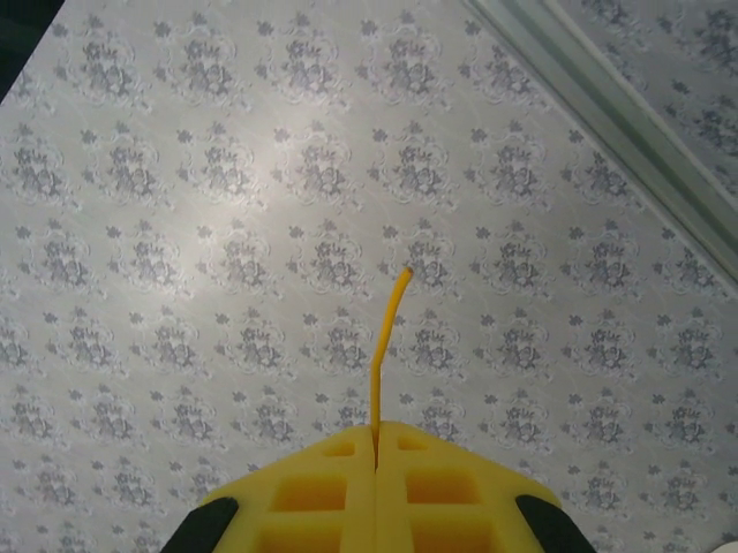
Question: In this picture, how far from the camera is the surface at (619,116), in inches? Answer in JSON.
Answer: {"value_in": 14.3}

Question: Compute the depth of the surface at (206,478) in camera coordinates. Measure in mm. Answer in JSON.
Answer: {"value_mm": 493}

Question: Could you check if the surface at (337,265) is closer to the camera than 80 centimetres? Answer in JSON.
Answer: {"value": true}

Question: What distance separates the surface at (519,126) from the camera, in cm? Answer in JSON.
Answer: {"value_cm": 39.4}

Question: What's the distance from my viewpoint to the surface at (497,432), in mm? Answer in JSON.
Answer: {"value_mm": 474}

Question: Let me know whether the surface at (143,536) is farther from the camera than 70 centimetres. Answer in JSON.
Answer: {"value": false}

